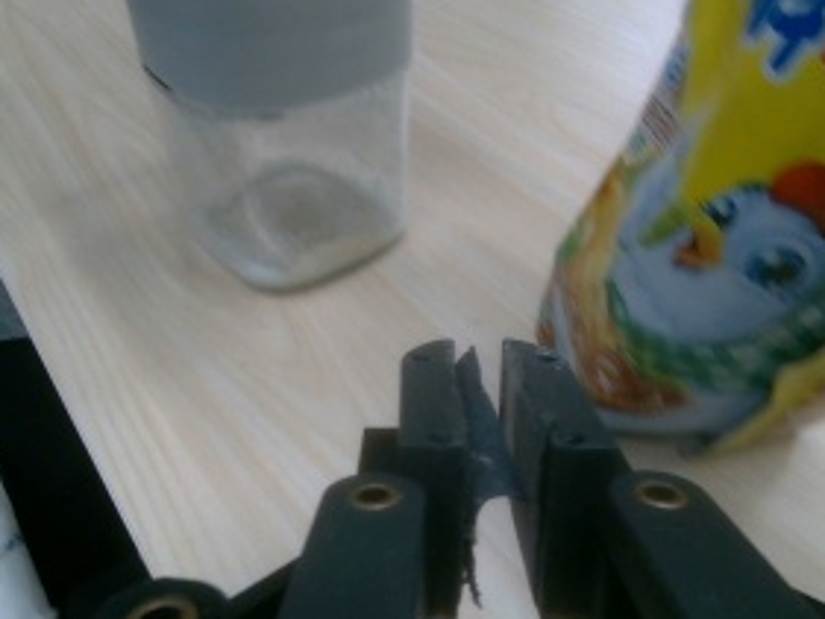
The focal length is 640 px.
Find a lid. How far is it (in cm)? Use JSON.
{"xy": [253, 54], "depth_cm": 16.3}
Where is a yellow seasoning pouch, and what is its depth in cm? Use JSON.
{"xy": [820, 189], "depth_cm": 10.6}
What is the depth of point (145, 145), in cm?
28.6
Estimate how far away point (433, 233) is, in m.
0.250
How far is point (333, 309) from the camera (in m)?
0.221
